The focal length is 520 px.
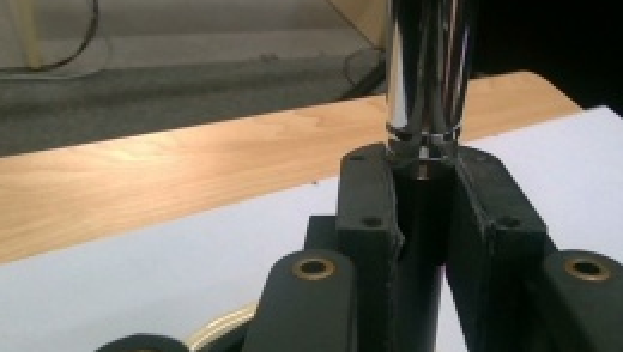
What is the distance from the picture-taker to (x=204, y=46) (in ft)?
5.639

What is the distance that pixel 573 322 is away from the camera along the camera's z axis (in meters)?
0.059

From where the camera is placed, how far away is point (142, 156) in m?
0.387

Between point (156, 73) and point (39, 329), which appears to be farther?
point (156, 73)

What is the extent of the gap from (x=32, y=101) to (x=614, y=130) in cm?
131.3

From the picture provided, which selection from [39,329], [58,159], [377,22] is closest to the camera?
[39,329]

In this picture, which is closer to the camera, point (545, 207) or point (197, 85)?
point (545, 207)

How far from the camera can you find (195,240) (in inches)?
12.50

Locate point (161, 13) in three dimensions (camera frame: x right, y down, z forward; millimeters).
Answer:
(-492, -542, 1796)

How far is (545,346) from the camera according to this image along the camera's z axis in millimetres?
70

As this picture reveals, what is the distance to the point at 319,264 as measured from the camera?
0.075 metres

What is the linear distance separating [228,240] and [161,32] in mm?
1541

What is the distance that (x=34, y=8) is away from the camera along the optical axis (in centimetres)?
155.2

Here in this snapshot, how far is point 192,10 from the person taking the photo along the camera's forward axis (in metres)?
1.851

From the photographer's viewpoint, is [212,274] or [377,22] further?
[377,22]

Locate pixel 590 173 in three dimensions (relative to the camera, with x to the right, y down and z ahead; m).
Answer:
(0.263, -0.002, 0.466)

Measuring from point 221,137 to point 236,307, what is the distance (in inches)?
6.67

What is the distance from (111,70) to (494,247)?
159.1cm

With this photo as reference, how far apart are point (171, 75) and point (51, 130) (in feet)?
1.258

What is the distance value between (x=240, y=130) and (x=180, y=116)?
1.058 meters

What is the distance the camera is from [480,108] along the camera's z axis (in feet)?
1.803

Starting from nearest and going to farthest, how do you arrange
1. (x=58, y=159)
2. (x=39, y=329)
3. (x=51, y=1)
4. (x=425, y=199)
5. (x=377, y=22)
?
(x=425, y=199) → (x=39, y=329) → (x=58, y=159) → (x=51, y=1) → (x=377, y=22)

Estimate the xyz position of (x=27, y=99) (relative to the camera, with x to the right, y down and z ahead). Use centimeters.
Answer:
(-69.8, -18.9, 136.4)
